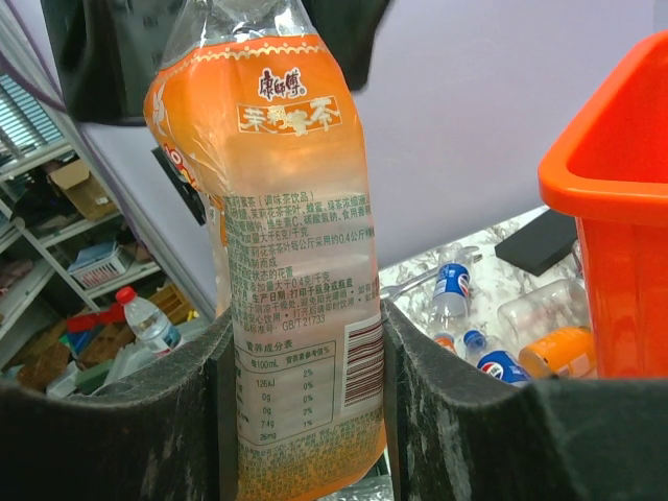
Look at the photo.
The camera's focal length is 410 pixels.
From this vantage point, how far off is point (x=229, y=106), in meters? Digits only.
0.095
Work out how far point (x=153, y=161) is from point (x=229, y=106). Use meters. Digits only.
0.743
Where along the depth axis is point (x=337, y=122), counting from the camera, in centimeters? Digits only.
10.5
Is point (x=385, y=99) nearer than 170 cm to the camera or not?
yep
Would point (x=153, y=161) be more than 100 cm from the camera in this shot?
nope
